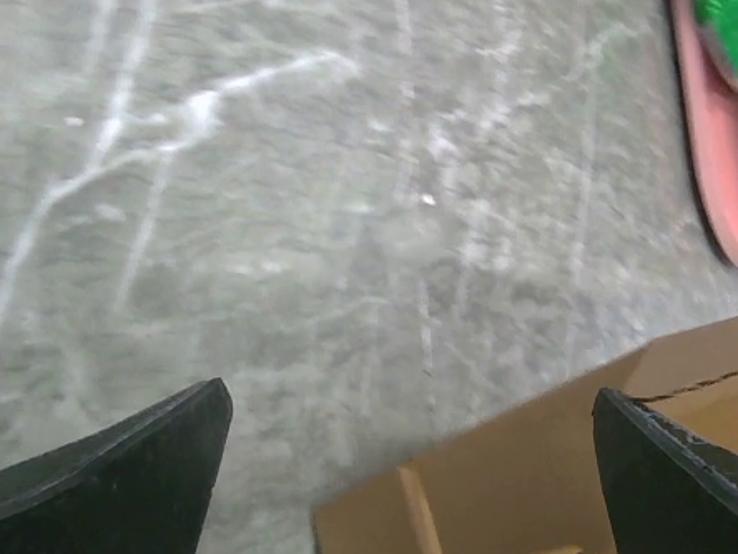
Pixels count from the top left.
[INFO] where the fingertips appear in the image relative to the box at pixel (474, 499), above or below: above
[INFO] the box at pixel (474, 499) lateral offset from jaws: right: 1.8 cm
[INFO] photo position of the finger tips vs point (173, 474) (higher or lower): higher
